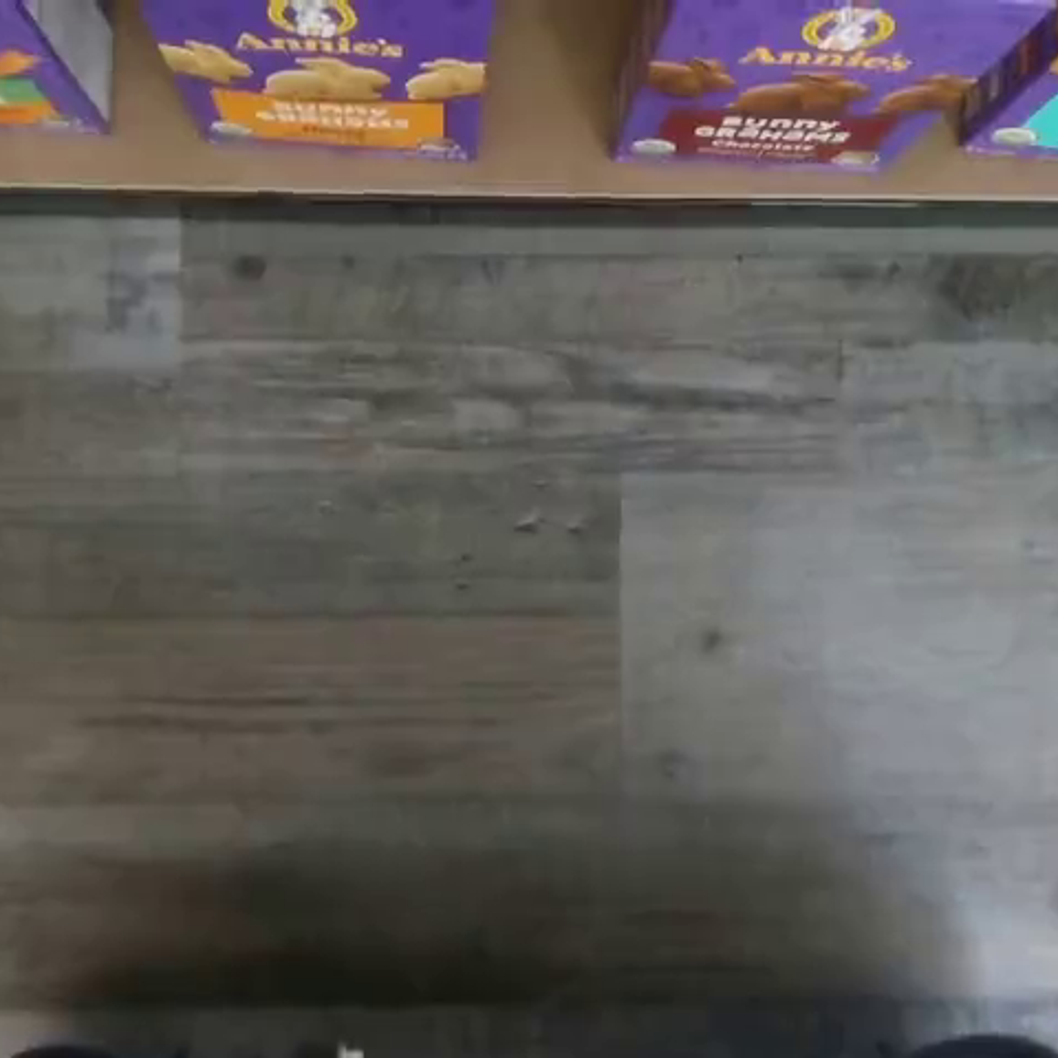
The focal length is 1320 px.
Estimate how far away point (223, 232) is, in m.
0.746
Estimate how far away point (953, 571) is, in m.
0.750
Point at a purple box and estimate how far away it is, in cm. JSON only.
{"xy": [378, 76], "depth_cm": 56.6}
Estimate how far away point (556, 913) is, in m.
0.740
